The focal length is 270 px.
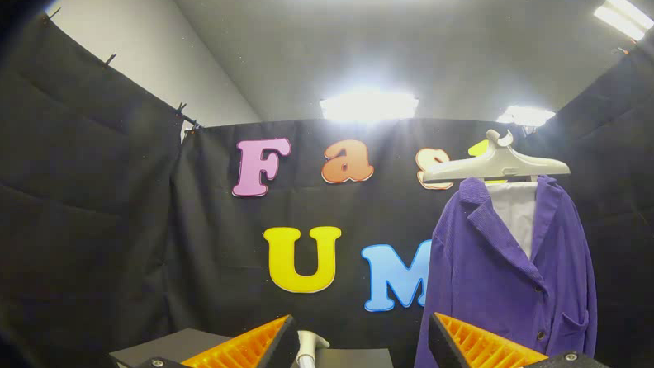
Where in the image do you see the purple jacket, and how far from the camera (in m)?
(510, 293), 0.377 m

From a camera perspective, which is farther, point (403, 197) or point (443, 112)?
point (443, 112)

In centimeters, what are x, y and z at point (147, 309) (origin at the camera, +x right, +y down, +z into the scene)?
(-71.6, 51.8, 76.0)

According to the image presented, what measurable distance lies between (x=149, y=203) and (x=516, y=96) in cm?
352.0

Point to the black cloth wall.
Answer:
(73,225)

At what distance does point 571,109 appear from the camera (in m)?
0.775

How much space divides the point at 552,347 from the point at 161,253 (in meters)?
1.299

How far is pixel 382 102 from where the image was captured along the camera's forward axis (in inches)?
113.76

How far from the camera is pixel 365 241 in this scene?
996mm

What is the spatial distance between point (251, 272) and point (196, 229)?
0.307 meters

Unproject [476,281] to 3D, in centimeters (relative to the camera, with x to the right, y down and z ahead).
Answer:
(27.0, 20.3, 40.8)

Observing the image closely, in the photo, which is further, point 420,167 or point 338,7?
point 338,7

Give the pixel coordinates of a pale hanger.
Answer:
(495, 164)

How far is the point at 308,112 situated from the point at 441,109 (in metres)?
1.574

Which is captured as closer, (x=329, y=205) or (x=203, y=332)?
(x=203, y=332)

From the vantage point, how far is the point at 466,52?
1.937 metres

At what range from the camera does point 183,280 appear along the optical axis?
928 mm

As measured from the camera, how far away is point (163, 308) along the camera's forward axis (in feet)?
2.754

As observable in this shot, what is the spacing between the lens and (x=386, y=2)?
148.4 centimetres

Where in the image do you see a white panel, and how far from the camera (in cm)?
[517, 214], 44.7 cm

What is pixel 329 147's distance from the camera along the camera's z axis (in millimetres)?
1199
